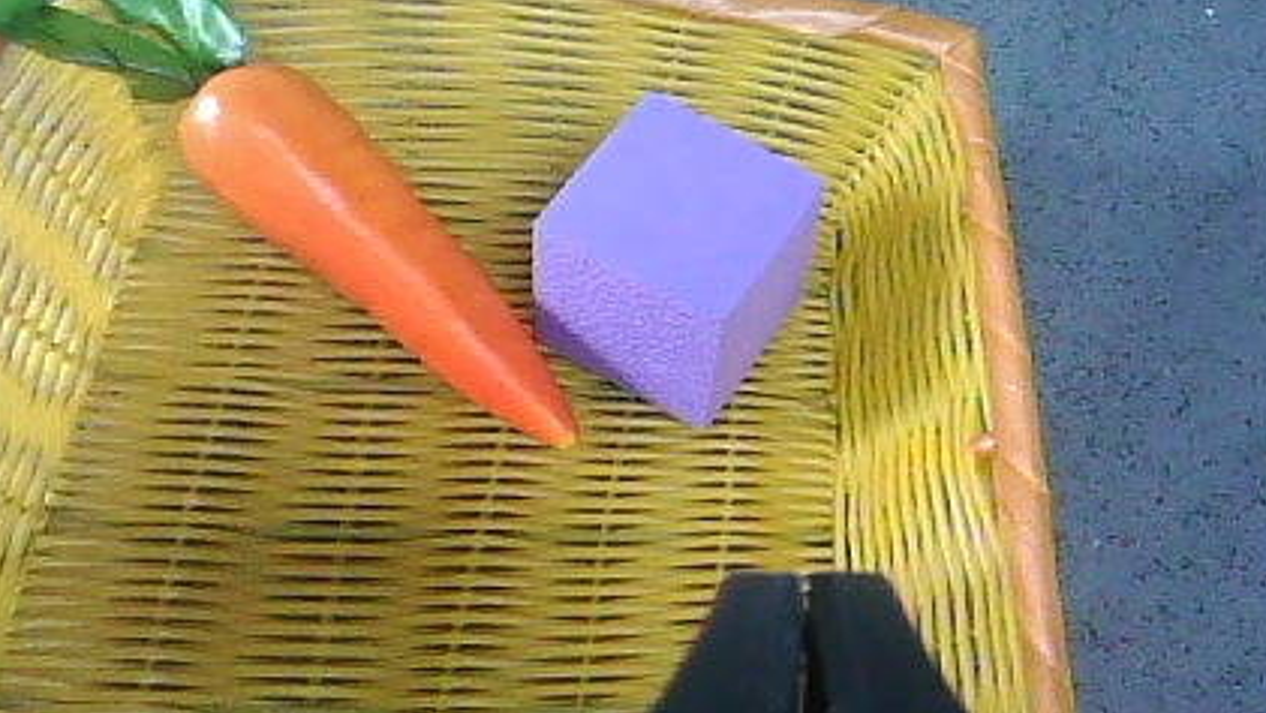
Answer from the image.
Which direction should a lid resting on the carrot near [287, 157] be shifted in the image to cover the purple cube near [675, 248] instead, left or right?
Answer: right
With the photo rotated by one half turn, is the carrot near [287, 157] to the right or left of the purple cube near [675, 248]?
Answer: right
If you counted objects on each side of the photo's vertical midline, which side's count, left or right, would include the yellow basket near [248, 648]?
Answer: left
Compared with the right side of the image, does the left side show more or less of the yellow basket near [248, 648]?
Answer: more
